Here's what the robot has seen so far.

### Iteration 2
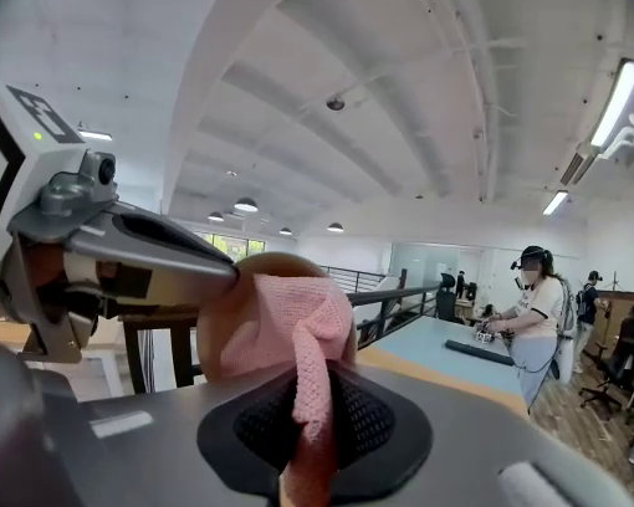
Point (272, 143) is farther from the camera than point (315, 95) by 1.49 m.

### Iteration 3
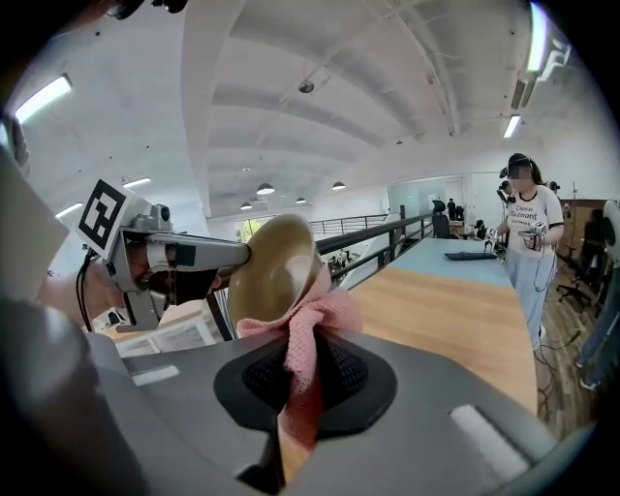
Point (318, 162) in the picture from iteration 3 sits 5.62 m from the camera.
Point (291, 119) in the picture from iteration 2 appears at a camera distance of 3.21 m.
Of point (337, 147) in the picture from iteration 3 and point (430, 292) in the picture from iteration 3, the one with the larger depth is point (337, 147) in the picture from iteration 3.
